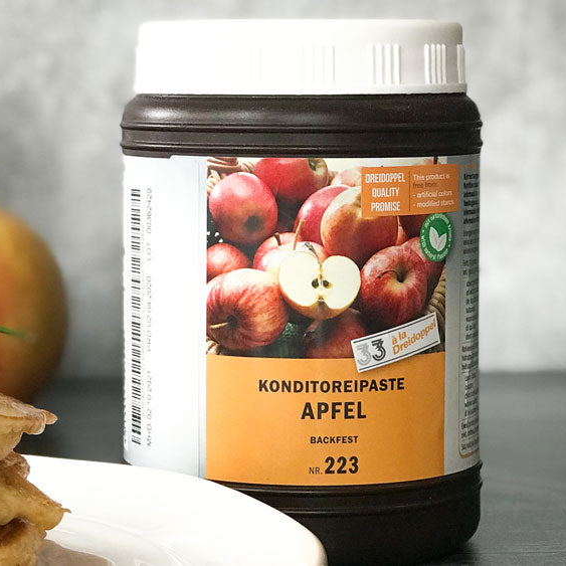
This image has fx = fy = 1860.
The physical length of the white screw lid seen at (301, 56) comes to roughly 97 millimeters.
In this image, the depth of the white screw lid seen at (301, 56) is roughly 550 millimeters.
